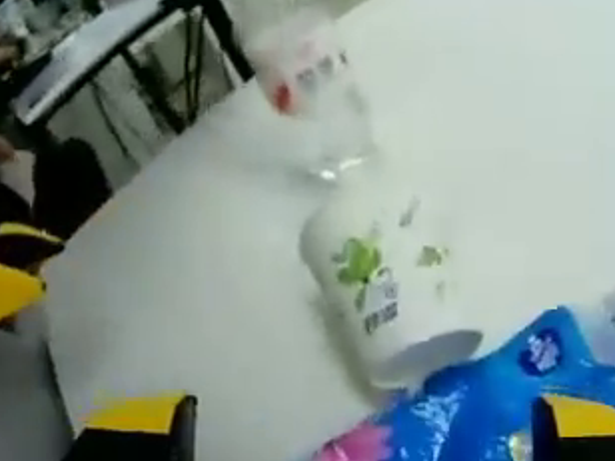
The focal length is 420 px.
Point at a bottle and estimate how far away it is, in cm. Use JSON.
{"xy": [290, 42], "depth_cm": 23.3}
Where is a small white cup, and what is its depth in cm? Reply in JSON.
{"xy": [376, 250], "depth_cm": 17.7}
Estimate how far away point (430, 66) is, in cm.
38.6
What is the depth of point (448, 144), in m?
0.30
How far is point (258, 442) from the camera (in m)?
0.19
